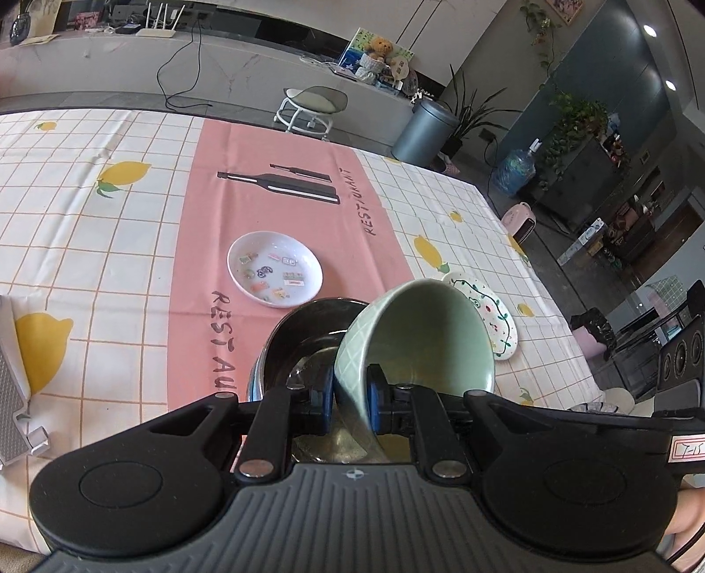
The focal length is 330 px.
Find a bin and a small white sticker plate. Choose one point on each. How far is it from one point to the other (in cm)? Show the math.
Bin: at (423, 132), depth ≈ 164.4 cm
Small white sticker plate: at (273, 269), depth ≈ 32.9 cm
Difference across the image ≈ 98.8 cm
Depth difference = 164.4 − 32.9 = 131.5 cm
Total distance = √(difference across the image² + depth difference²) = √(98.8² + 131.5²) = 164.5 cm
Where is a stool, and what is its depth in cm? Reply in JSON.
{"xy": [313, 106], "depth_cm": 132.4}
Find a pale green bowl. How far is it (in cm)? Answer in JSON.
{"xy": [423, 335], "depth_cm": 18.5}
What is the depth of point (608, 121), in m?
2.063
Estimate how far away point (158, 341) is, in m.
0.230
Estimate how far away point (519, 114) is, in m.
2.128
